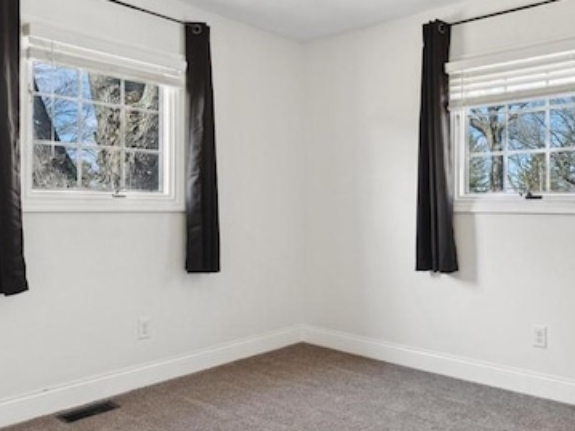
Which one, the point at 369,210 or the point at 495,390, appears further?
the point at 369,210

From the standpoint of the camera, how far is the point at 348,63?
4.26m

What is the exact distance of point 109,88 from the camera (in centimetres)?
353

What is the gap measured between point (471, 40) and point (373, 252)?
1.61 m

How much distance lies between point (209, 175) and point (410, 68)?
1.56m

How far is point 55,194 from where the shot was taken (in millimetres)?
3221

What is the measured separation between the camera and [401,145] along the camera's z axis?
392 cm

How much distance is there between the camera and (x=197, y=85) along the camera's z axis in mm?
3719

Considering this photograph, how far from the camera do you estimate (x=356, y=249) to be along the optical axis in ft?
13.9

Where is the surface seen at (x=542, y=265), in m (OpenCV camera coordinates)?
(1.50, 0.29, 3.22)

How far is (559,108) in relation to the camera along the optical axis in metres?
3.23

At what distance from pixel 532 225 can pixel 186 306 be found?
2.25 metres

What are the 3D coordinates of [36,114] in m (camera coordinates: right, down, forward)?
(-1.36, -0.55, 3.22)

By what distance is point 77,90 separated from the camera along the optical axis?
11.1 feet

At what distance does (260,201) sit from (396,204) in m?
1.03

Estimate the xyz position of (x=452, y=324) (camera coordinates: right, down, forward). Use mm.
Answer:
(1081, 710, 3639)

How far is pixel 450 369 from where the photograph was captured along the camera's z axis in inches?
143

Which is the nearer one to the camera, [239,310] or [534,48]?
[534,48]

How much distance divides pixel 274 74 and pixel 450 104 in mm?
1455

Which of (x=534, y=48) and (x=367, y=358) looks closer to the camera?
(x=534, y=48)

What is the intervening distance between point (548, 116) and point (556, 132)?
4.4 inches
